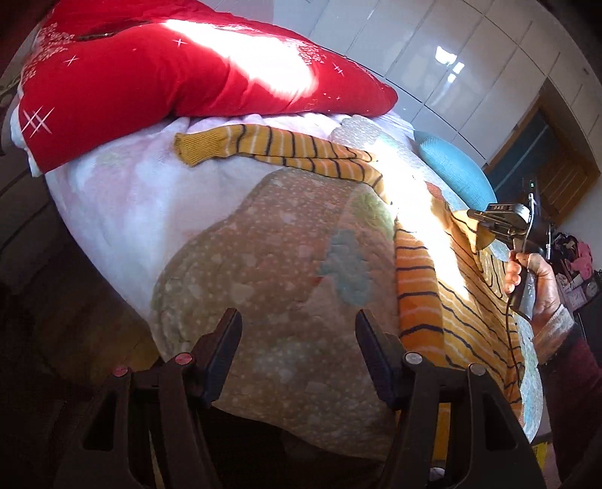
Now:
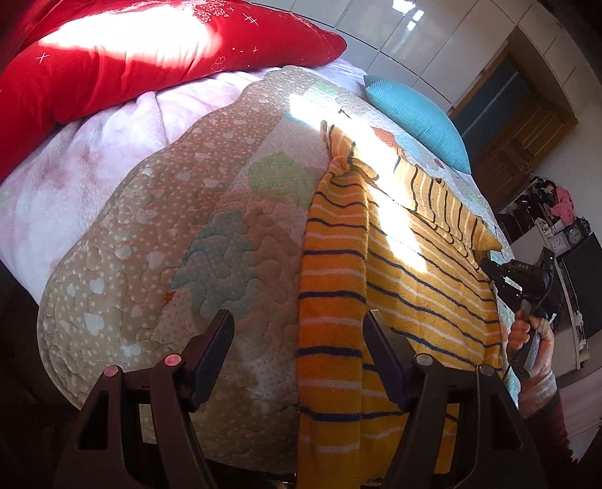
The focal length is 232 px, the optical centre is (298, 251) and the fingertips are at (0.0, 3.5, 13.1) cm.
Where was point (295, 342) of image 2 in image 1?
[397, 328]
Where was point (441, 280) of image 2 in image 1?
[478, 308]
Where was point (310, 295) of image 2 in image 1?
[406, 295]
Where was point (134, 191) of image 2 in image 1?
[270, 195]
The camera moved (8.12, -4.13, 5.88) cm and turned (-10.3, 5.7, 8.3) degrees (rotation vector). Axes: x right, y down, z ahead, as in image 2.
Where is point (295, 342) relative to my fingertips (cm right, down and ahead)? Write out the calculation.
Match in image 1: (397, 328)
Lens distortion: too large to triangulate
Estimated depth ≈ 15.4 cm
Right of the camera ≈ -0.2 cm
Down from the camera ≈ 6.4 cm
Offset = (right, down, depth) - fingertips = (-0.2, 6.4, 15.4) - (0.0, 3.5, 13.1) = (-0.2, 2.9, 2.3) cm
Would closing now pinch that exact spot? no
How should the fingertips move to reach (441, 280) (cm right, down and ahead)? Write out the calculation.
Match in image 1: (478, 308)
Lens distortion: too large to triangulate
Estimated depth ≈ 26.1 cm
Right of the camera ≈ 18.8 cm
Down from the camera ≈ 3.8 cm
Offset = (right, down, depth) - fingertips = (18.8, 3.8, 26.1) - (0.0, 3.5, 13.1) = (18.8, 0.3, 13.0) cm
Would closing now pinch that exact spot? no
